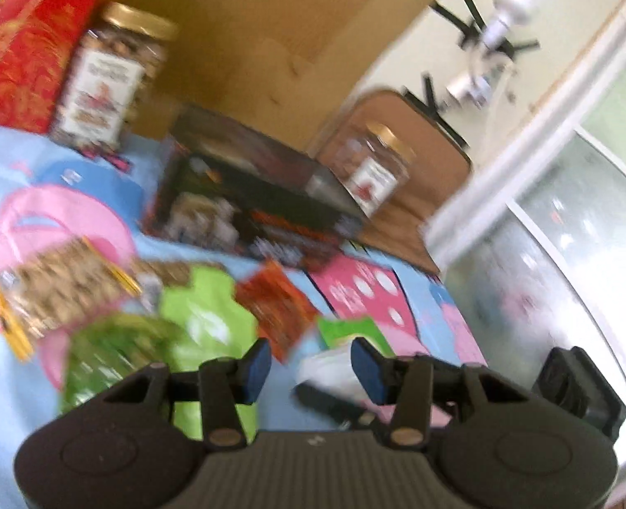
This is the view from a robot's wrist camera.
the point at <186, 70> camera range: 34.1 cm
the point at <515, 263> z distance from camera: 56.7 cm
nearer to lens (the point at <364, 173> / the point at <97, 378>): The point at <97, 378>
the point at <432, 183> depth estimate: 61.9 cm
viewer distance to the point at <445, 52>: 41.5 cm
